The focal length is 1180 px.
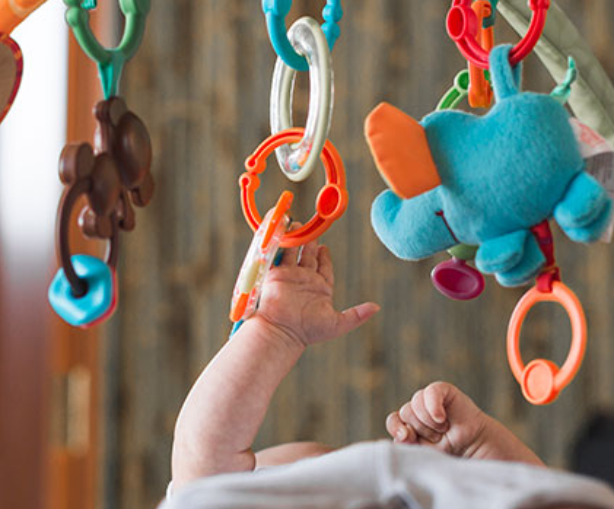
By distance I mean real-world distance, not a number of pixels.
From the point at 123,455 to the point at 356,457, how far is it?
4.49 feet

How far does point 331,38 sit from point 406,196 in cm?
20

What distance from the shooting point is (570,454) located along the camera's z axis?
1989 millimetres

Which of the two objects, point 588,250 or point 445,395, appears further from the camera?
point 588,250

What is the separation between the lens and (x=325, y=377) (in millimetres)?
1980

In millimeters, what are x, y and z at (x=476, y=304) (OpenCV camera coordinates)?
(295, 87, 2055)

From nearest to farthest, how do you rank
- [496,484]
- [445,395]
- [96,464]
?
[496,484] → [445,395] → [96,464]

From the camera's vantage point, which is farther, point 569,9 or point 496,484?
point 569,9

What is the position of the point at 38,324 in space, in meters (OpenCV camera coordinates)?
(-0.46, 0.12, 2.02)

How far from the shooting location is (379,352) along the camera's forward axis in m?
2.01

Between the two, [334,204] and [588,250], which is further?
[588,250]

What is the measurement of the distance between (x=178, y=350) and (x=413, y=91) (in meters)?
0.61

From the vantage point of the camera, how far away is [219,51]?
2.00 m

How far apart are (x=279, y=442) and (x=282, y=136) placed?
124 cm

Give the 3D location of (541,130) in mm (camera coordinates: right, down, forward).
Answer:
(122, -64, 610)

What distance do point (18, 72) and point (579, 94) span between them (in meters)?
0.40

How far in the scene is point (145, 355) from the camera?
191 cm

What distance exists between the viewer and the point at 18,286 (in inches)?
86.7

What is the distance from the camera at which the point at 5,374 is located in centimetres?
218

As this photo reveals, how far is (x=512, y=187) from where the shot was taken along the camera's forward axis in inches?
24.1

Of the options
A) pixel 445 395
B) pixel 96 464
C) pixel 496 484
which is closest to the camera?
pixel 496 484

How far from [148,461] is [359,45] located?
79 cm

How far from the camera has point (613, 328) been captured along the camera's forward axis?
2.10 meters
